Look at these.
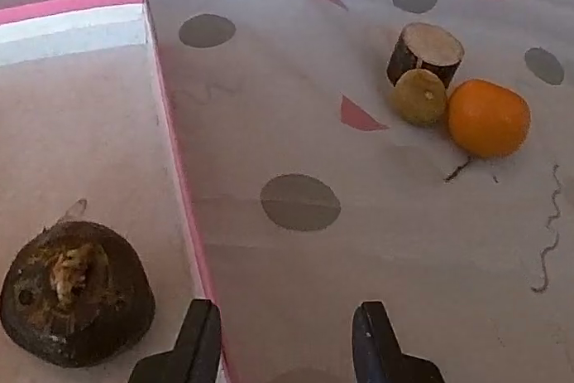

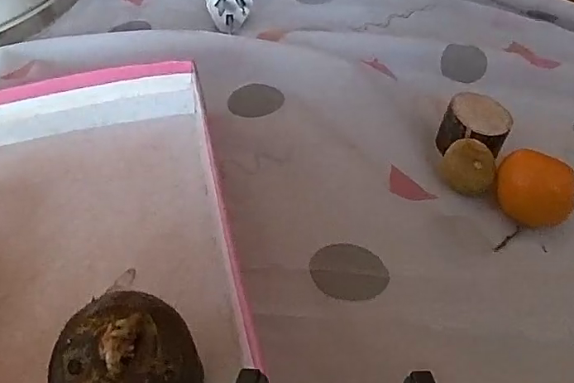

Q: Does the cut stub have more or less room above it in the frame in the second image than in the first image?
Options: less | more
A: more
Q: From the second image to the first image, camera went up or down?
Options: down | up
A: down
